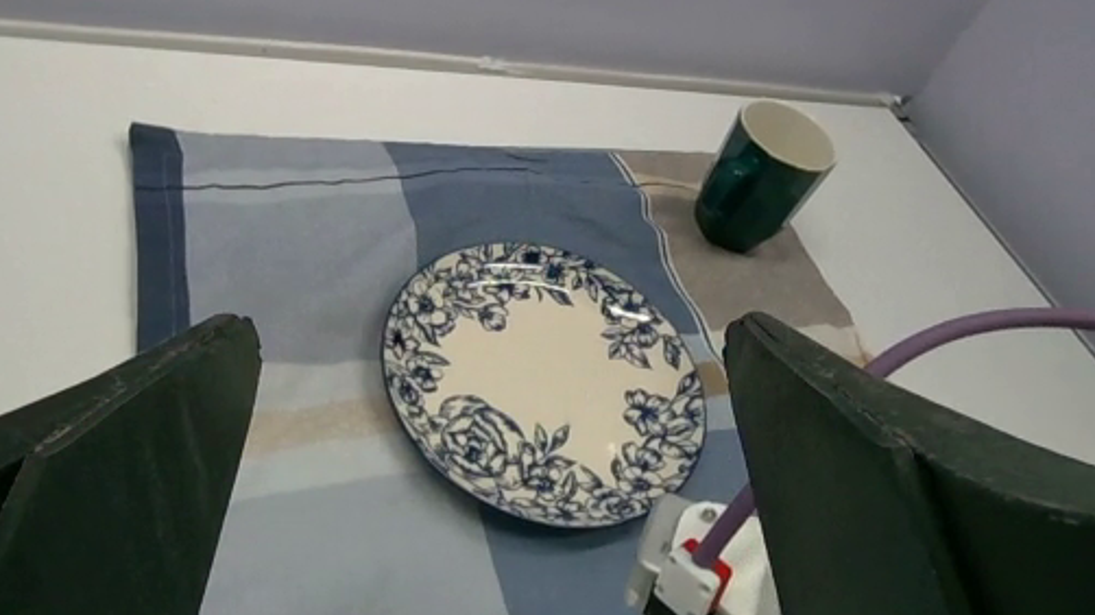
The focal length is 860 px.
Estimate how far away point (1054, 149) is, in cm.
87.5
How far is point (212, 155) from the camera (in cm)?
60.3
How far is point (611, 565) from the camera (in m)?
0.48
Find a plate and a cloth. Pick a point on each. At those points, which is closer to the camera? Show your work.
Plate: at (546, 389), depth ≈ 54.9 cm
Cloth: at (376, 600), depth ≈ 42.9 cm
Depths: 42.9 < 54.9
Answer: cloth
